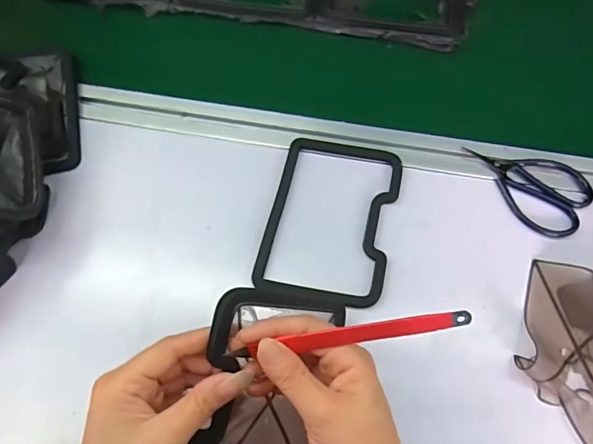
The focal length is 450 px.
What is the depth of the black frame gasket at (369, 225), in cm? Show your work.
Edge pixels: (344, 144), (311, 296)
True size ≈ 13.4 cm
Apparent size = sqrt((344 - 311)^2 + (296 - 144)^2) = 156 px
Distance from the camera = focal length * true size / apparent size = 450 * 13.4 / 156 = 38.7 cm
